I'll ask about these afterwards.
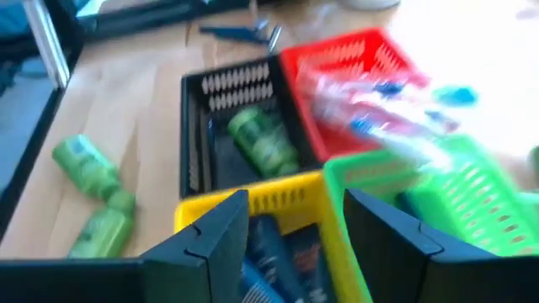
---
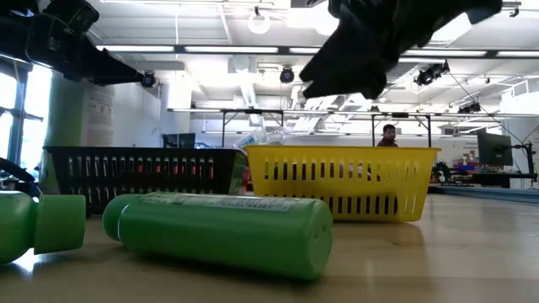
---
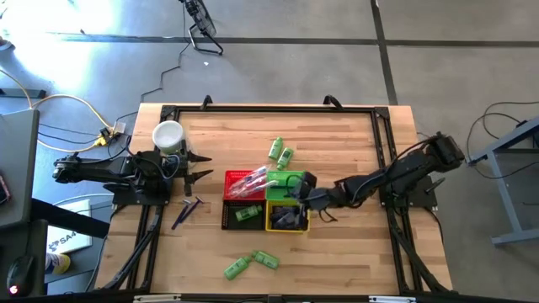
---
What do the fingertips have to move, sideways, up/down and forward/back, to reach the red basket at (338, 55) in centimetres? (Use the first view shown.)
6.0cm to the right / 5.0cm up / 23.0cm forward.
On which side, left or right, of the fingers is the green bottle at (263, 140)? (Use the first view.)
Left.
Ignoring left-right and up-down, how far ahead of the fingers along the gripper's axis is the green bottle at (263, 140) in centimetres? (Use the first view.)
About 15.6cm.
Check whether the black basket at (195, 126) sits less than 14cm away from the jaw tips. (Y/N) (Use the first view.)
N.
